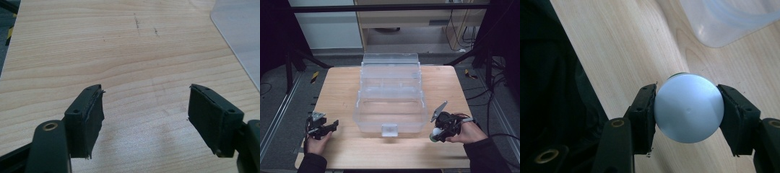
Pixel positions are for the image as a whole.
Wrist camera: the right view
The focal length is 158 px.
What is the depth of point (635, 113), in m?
0.07
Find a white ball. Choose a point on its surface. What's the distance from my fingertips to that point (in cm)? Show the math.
Where the fingertips would meet: at (685, 95), depth ≈ 11.2 cm
White ball: at (687, 107), depth ≈ 8.3 cm
Ahead = object depth - fingertip depth = 8.3 - 11.2 = -2.9 cm
Right of the fingertips ≈ -0.1 cm
Down from the fingertips ≈ 0.5 cm
Total distance = √(ahead² + right² + down²) = √((-2.9)² + (-0.1)² + 0.5²) = 2.9 cm
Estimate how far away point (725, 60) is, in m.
0.20
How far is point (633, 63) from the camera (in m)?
0.20
